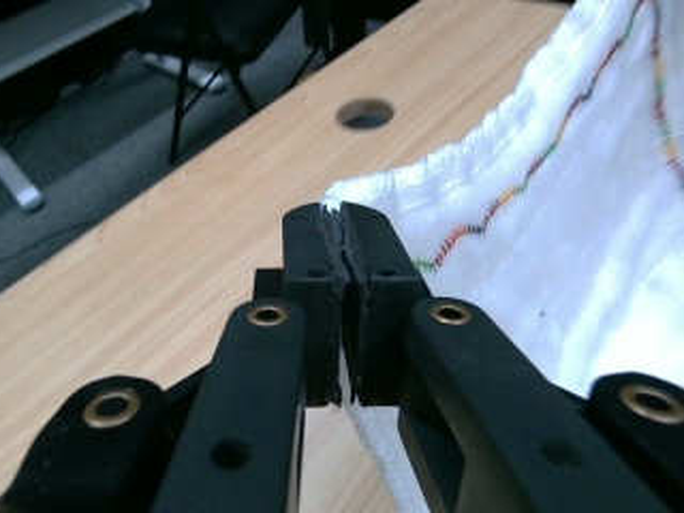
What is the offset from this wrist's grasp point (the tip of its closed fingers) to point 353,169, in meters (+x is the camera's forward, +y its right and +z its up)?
(0.238, 0.008, 0.071)

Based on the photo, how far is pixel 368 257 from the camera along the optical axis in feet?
0.295

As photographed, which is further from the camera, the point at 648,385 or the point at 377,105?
the point at 377,105

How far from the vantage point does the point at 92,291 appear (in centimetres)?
29.2

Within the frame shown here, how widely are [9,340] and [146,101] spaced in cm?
167.5

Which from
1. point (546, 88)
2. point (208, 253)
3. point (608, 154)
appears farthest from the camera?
point (208, 253)

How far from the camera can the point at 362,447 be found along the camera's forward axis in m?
0.219

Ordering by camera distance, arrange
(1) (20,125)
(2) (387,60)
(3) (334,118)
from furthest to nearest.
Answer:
1. (1) (20,125)
2. (2) (387,60)
3. (3) (334,118)

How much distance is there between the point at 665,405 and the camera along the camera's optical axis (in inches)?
2.51

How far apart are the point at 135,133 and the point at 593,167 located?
1651 millimetres

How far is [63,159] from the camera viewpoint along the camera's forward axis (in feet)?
4.990

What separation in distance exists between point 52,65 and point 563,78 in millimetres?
2047

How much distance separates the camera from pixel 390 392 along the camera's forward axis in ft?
0.299

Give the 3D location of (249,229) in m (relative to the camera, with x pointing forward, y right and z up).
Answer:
(0.318, -0.065, 0.019)

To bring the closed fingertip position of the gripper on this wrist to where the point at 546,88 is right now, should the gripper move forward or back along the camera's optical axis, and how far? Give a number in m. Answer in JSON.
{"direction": "forward", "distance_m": 0.075}

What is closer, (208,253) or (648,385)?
(648,385)

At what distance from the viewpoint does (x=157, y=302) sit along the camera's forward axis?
0.283 m

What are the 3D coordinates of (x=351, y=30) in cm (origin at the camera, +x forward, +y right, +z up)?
(139.7, 2.6, 67.9)

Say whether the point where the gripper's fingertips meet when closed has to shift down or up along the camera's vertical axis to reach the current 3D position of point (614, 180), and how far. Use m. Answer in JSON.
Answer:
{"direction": "up", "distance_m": 0.043}

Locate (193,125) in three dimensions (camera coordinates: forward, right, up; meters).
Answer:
(1.539, -0.510, 0.450)

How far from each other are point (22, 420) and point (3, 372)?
3.9 centimetres

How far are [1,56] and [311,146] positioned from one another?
160.8 cm

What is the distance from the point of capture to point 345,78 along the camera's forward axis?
440 mm

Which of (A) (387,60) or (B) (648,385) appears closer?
(B) (648,385)

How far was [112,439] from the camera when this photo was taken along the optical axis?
0.173 feet

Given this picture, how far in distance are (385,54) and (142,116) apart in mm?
1463

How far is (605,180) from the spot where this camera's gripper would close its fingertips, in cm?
17.3
